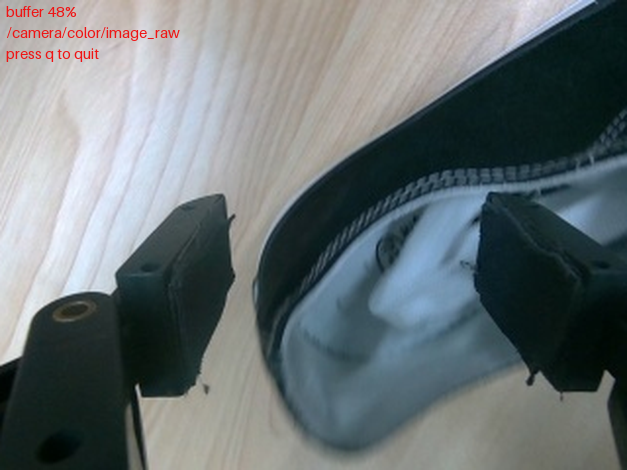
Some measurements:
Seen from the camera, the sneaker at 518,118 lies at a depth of 137 mm.
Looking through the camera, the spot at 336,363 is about 156 mm away.
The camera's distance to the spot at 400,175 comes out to 142 mm.
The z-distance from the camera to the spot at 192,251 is 87 mm.
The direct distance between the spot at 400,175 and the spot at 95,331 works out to 103 mm.
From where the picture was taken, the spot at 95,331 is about 69 mm away.
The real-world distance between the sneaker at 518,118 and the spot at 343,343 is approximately 98 mm.
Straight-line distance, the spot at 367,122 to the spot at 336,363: 88 mm.
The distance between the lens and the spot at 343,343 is 156 mm.
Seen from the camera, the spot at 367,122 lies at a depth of 152 mm.
